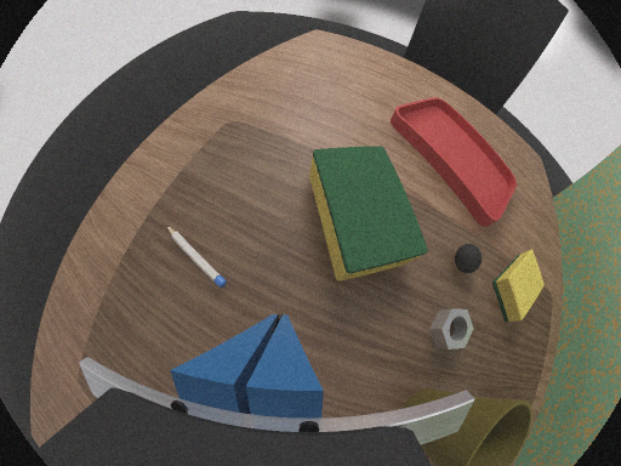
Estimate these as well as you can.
From the viewpoint of this photo, the spot at [516, 311] is 16.4 cm away.
From the lens, the ball at [468, 259] is about 17.9 cm away.
The distance of the spot at [187, 172] from the spot at [403, 134] is about 28.3 cm.
In this image, the depth of the tray at [460, 154] is roughly 27.2 cm.
